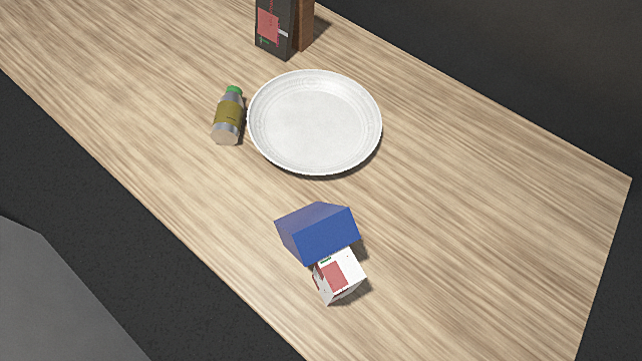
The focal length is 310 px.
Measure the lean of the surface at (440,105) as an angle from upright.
90°
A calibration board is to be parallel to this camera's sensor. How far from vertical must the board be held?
61°
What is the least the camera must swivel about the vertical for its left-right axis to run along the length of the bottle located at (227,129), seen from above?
89°
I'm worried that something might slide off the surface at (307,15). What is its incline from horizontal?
90°
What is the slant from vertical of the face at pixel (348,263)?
90°
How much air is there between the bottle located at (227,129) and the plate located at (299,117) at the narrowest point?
0.8 centimetres
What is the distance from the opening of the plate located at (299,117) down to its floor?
2.4 centimetres
